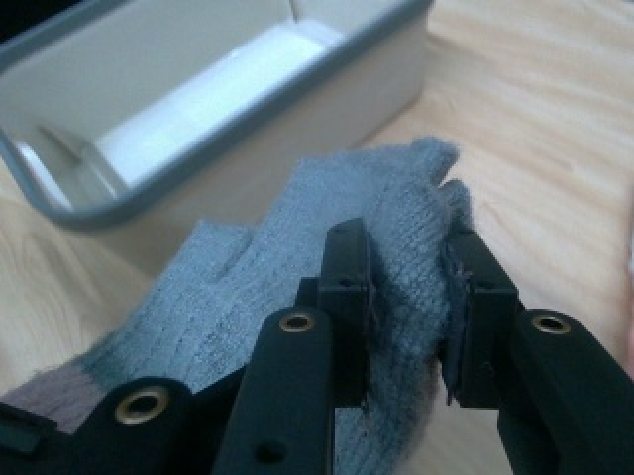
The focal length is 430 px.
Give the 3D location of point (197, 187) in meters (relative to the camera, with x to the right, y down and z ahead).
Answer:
(-0.060, -0.026, 0.226)

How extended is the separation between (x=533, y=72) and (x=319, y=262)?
0.964 ft

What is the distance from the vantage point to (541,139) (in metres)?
0.278

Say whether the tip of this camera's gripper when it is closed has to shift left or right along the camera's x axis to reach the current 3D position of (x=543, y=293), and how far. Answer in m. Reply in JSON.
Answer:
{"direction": "right", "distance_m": 0.105}

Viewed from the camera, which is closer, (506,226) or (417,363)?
(417,363)

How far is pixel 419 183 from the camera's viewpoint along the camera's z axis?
0.104 m

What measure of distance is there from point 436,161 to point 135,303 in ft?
0.738

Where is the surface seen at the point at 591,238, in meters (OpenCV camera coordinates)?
(0.158, 0.001, 0.234)

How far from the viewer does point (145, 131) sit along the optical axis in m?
0.363

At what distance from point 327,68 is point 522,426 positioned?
0.679 feet

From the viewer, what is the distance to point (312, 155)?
0.903ft

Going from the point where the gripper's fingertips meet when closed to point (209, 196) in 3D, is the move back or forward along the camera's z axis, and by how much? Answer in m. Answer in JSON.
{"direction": "forward", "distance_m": 0.126}

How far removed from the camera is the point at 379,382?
3.42 inches

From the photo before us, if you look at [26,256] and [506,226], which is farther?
[26,256]

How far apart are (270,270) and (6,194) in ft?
1.107

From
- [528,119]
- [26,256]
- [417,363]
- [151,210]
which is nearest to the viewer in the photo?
[417,363]

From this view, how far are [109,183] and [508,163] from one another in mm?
290

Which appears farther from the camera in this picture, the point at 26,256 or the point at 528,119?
the point at 26,256

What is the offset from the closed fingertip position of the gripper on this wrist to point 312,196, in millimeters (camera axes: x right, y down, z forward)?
(-20, -20, 14)

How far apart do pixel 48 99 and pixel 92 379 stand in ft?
0.918

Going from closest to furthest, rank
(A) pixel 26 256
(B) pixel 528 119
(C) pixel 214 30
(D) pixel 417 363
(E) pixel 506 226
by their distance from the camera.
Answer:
(D) pixel 417 363
(E) pixel 506 226
(B) pixel 528 119
(A) pixel 26 256
(C) pixel 214 30

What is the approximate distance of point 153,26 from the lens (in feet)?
1.134

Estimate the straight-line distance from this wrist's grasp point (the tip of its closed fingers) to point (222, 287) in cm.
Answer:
4.4

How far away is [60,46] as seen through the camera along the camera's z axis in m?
0.317

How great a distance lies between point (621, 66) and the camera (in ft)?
0.982

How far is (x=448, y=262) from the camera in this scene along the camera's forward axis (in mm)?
89

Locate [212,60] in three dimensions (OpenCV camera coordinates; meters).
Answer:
(-0.091, -0.158, 0.391)
